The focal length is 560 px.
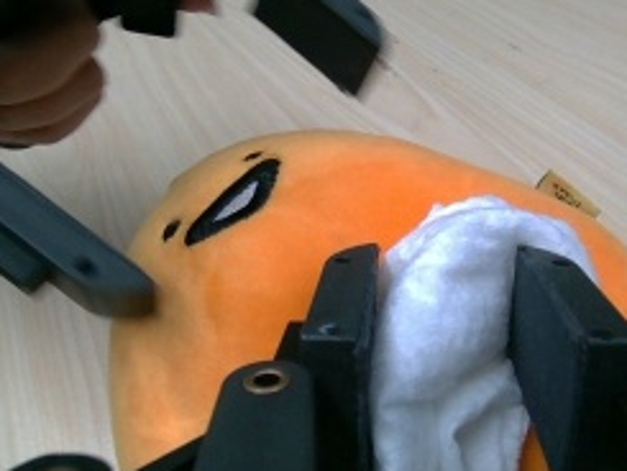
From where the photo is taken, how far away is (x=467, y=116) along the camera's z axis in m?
0.300

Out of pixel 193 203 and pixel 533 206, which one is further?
pixel 193 203

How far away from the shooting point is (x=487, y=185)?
108mm

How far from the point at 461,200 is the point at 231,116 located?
254 mm

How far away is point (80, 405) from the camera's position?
205 mm

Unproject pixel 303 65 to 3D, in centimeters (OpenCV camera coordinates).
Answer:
(-0.5, -11.0, 36.8)

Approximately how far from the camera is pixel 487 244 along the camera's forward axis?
8.8 centimetres

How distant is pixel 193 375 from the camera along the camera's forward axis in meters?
0.092

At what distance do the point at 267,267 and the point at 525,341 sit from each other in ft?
0.144

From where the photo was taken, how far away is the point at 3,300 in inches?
9.85

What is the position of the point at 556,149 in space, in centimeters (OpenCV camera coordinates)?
(12.3, -4.3, 26.8)

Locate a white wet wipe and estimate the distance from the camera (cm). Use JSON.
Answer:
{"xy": [451, 328], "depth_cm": 8.2}

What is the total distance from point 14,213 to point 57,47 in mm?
75

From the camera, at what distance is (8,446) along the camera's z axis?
198 mm

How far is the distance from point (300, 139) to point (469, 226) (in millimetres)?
54

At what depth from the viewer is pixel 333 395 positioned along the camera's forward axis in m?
0.070

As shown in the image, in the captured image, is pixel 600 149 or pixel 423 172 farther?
pixel 600 149
